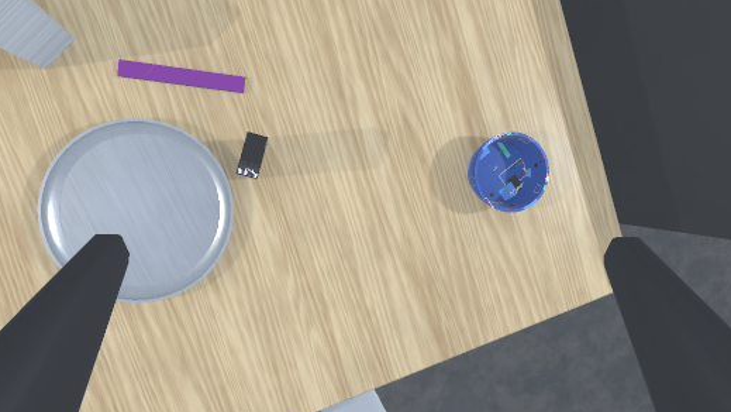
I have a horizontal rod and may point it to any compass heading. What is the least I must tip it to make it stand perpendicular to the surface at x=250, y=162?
90 degrees.
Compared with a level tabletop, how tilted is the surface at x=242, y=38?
0 degrees.
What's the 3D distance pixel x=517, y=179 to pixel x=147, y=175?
0.335 meters.
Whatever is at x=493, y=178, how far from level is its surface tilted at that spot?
0 degrees.
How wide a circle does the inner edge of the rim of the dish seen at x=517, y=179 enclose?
0.067 meters.
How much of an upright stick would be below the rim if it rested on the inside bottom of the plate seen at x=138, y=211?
0.011 meters.
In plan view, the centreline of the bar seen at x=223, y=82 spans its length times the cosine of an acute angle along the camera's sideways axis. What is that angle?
6 degrees.
